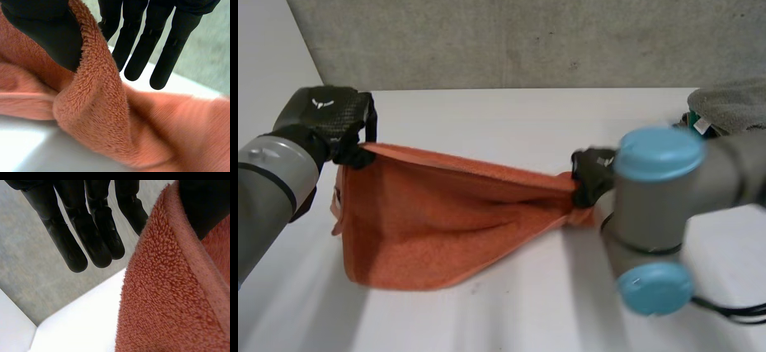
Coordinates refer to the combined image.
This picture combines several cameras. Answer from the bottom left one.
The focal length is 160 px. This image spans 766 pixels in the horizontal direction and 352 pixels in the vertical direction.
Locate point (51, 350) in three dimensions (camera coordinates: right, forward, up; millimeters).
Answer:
(-187, 471, -252)

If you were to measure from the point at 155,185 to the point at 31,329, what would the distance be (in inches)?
31.50

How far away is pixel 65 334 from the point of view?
0.507m

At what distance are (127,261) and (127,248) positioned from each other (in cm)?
5.9

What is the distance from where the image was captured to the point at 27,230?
618mm

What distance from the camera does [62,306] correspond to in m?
0.717

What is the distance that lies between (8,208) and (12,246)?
13.9 cm

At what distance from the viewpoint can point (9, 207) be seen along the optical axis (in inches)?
23.17

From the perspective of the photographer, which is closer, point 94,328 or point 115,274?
point 94,328

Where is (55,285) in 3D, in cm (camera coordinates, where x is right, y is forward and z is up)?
(-25.2, 69.0, -8.1)

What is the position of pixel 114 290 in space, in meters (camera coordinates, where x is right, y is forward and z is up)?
(-0.001, 0.599, -0.094)

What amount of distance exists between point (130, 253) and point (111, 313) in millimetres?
343

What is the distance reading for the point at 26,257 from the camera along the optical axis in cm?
63.8

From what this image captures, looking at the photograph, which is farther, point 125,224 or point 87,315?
point 125,224

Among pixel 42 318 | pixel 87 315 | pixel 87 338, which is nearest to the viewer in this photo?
pixel 87 338

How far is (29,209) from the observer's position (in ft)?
1.986

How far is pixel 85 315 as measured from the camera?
55.1 cm

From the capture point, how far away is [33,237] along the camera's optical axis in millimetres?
628

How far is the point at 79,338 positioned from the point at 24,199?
1.722 ft

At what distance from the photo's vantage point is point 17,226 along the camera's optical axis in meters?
0.607

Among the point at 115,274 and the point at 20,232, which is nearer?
the point at 20,232

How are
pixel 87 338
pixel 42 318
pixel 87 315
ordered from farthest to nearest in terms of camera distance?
pixel 42 318, pixel 87 315, pixel 87 338

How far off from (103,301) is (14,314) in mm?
342
